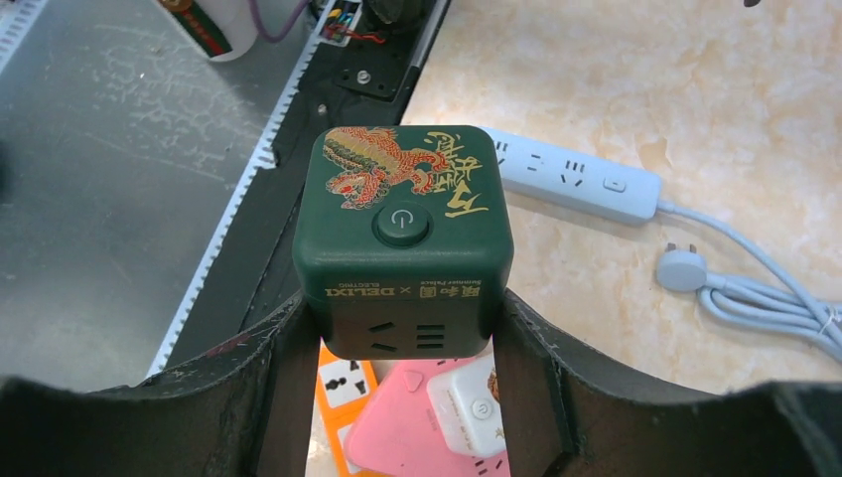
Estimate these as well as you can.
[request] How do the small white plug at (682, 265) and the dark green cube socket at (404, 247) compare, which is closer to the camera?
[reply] the dark green cube socket
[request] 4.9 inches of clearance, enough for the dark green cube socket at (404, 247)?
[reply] yes
